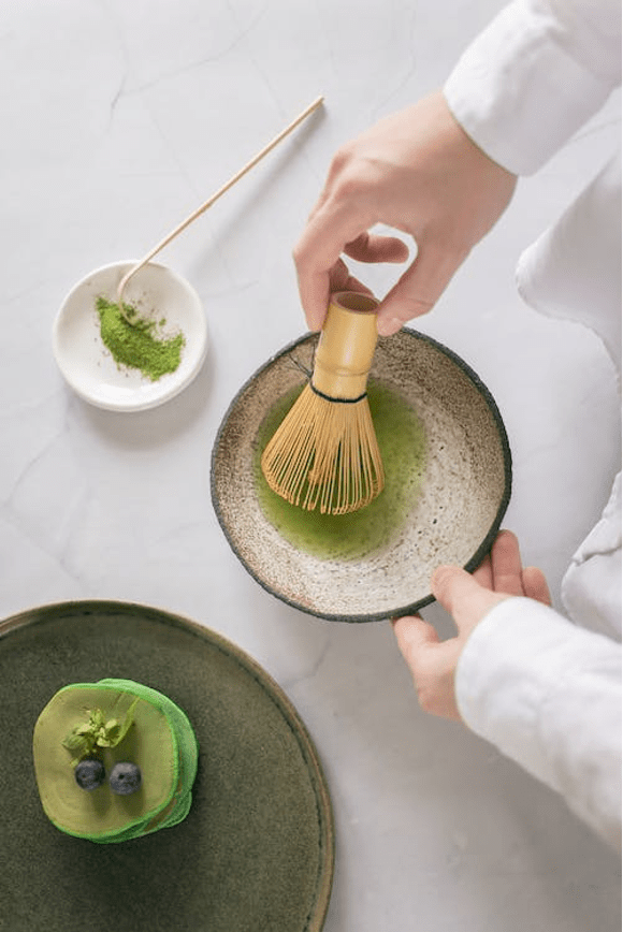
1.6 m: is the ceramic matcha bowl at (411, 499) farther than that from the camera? No.
